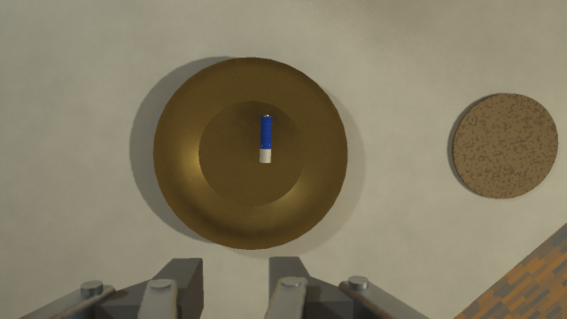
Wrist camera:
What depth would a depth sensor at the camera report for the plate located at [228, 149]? 39.9 cm
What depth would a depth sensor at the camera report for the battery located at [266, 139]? 38.8 cm
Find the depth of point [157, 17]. 38.4 cm
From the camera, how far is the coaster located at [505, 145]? 40.7 cm
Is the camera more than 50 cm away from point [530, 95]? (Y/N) N
